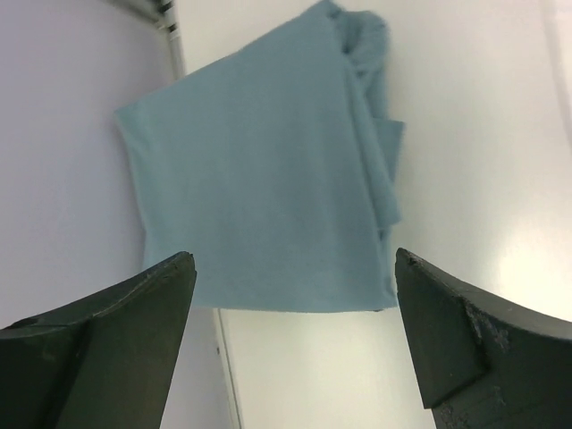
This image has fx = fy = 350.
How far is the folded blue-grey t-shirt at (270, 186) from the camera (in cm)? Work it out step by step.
Physical size ≈ 23.0 cm
Endpoints: (247, 45), (291, 311)
Apparent size = sqrt((291 - 247)^2 + (311 - 45)^2) = 270 px
Distance from the camera = focal length * physical size / apparent size = 350 * 23.0 / 270 = 29.8 cm
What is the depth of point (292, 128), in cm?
27.8
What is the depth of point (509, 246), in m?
0.25
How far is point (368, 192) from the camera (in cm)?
25.8
